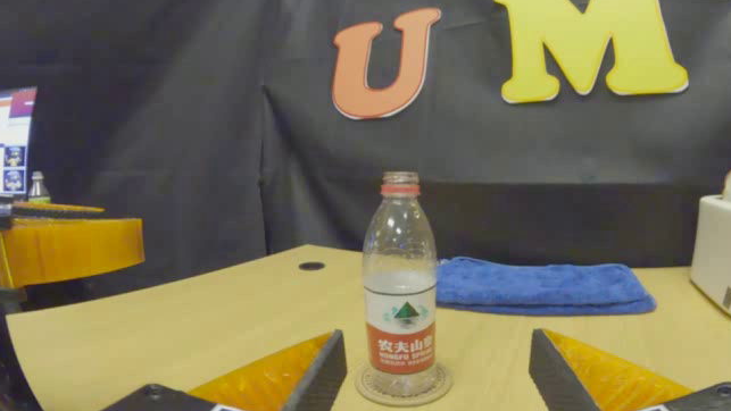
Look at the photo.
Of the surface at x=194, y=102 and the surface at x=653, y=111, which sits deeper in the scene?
the surface at x=194, y=102
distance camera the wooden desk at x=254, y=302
about 58.7 centimetres
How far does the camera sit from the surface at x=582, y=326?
about 38.3 centimetres
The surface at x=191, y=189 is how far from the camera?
about 98.8 centimetres
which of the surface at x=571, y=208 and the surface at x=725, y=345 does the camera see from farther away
the surface at x=571, y=208
